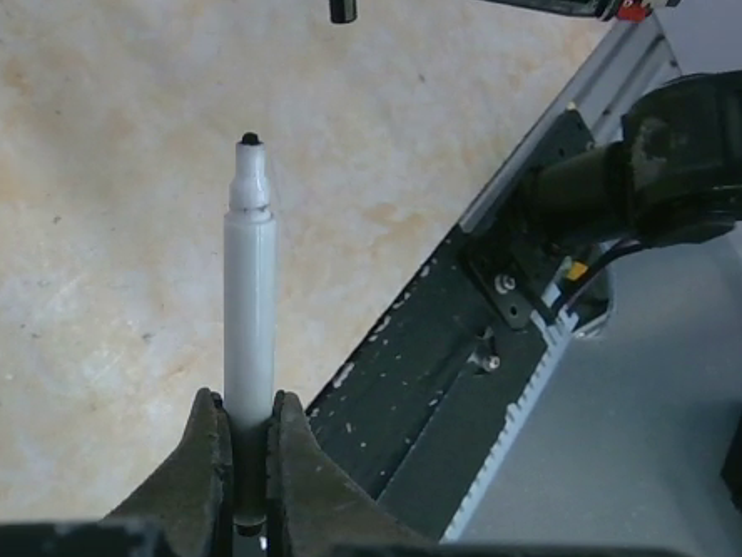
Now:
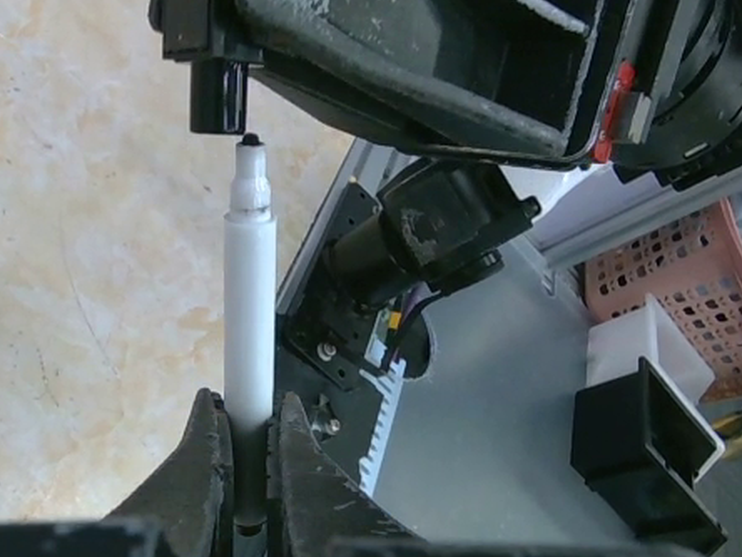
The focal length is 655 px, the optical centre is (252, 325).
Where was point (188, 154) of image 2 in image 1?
[411, 36]
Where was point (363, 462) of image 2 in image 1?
[511, 409]
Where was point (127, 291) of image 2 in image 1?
[320, 167]
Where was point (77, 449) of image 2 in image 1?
hidden
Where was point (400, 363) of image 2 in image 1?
[572, 317]
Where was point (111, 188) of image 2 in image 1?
[326, 53]
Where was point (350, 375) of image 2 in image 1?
[521, 315]
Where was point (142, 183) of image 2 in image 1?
[358, 55]
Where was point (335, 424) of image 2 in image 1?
[494, 361]
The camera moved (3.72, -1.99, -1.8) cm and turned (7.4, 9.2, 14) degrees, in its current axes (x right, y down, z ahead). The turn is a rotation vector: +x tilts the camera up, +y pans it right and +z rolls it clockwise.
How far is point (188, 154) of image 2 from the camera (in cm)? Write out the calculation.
Same point in image 1: (411, 36)
Lens distortion: small
With the camera's turn undone = (411, 36) rotated by (-7.4, -9.2, -14) degrees = (240, 120)
Shift in x = 240 - 188 = 52 px
Pixels from centre = 240 - 252 = -12 px
Depth = (focal length * move right - pixels from centre * move ahead) / shift = (655 * 3.72 - (-12) * (-1.8)) / 52 = (2436.6 - 21.6) / 52 = 2415 / 52 = 46.4 cm
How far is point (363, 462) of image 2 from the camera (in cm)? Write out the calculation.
Same point in image 1: (511, 409)
Lens distortion: small
With the camera's turn undone = (511, 409) rotated by (-7.4, -9.2, -14) degrees = (422, 438)
Shift in x = 422 - 363 = 59 px
Pixels from centre = 422 - 252 = 170 px
Depth = (focal length * move right - pixels from centre * move ahead) / shift = (655 * 3.72 - 170 * (-1.8)) / 59 = (2436.6 - (-306)) / 59 = 2742.6 / 59 = 46.5 cm
